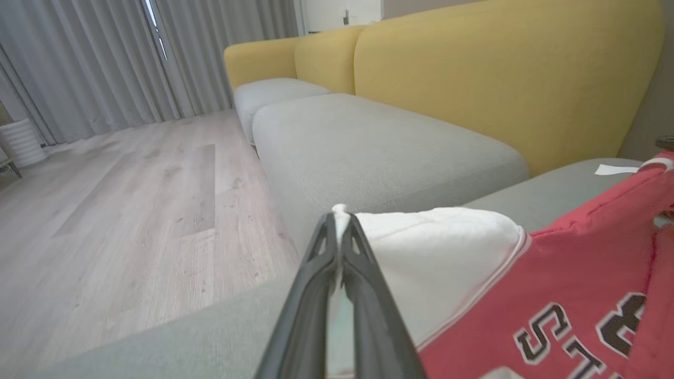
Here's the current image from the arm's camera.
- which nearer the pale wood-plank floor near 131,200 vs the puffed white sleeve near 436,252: the puffed white sleeve
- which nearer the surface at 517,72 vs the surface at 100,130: the surface at 517,72
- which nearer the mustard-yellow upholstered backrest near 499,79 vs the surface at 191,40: the mustard-yellow upholstered backrest near 499,79
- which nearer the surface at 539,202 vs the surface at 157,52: the surface at 539,202
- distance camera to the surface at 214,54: 288 cm
